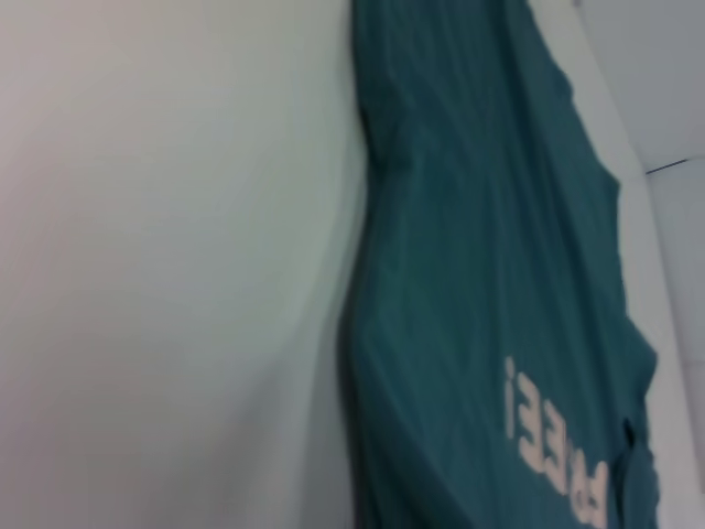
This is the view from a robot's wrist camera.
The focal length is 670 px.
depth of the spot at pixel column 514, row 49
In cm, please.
It's 55.5 cm away.
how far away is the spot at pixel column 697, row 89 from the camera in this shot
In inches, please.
41.4 in.
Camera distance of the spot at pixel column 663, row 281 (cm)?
106.0 cm from the camera.
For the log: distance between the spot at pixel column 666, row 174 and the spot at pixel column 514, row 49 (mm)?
~748 mm
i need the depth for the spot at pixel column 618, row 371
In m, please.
Close to 0.582 m.
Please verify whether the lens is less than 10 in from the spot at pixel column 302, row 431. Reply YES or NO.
YES
